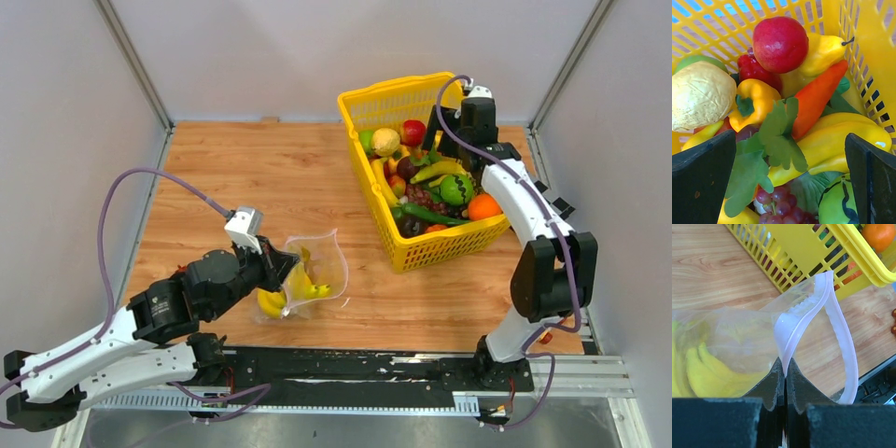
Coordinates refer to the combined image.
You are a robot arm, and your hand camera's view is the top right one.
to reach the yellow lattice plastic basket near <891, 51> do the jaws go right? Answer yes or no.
Yes
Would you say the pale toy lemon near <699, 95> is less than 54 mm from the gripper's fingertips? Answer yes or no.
No
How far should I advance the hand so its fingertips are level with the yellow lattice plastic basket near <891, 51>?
63 mm
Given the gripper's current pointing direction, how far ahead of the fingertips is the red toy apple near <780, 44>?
132 mm
